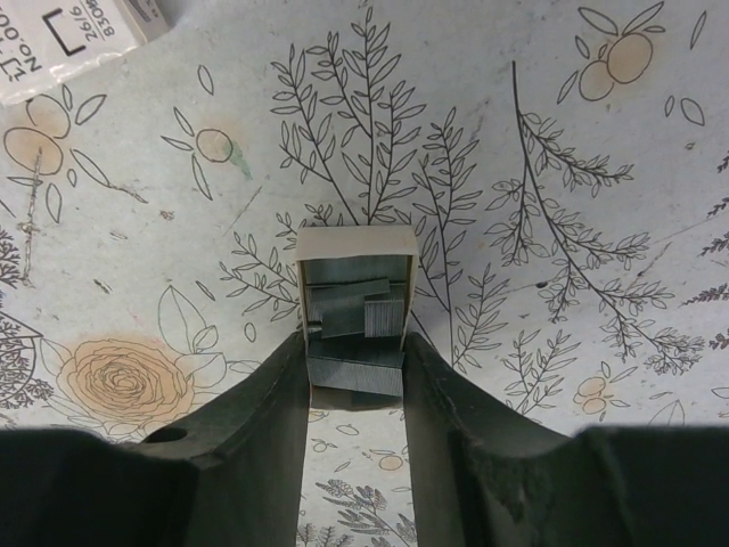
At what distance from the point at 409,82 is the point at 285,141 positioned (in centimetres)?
3.1

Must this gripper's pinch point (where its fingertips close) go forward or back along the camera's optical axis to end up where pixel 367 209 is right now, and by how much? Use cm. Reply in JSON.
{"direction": "back", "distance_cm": 2.4}

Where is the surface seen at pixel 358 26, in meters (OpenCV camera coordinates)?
(-0.001, -0.051, 0.101)

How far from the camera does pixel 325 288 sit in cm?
12.7

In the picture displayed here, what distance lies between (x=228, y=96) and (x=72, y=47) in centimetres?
3.1

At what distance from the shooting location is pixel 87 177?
11.7 centimetres

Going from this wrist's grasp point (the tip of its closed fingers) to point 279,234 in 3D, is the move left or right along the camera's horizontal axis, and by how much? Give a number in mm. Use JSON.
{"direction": "left", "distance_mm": 20}

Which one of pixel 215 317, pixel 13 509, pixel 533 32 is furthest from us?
pixel 215 317

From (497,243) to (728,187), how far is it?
0.195ft

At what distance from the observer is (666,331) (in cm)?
15.3

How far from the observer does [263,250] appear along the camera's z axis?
13.1 cm

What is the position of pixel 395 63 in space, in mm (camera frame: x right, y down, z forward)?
(7, -45, 106)

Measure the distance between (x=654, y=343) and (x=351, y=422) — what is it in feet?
0.336

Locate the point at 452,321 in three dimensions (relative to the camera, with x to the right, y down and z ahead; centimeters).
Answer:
(2.6, 1.4, 14.8)

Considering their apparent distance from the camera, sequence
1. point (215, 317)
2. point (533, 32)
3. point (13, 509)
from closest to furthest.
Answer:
point (13, 509)
point (533, 32)
point (215, 317)

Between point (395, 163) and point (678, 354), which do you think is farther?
point (678, 354)

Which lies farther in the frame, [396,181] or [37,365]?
[37,365]

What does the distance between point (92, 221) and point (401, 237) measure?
0.079 m

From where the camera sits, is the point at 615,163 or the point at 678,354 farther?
the point at 678,354

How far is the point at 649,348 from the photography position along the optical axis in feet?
0.515

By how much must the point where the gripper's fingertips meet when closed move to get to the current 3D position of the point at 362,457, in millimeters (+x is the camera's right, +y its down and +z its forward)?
(2, 49, 35)

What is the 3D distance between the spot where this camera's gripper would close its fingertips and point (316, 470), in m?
0.069

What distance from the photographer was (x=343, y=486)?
19.4 cm

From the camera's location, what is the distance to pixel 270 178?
11.9cm

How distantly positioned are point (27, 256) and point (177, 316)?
4.1 cm

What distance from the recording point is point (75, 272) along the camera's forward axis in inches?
5.21

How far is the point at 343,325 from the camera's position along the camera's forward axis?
5.24 inches
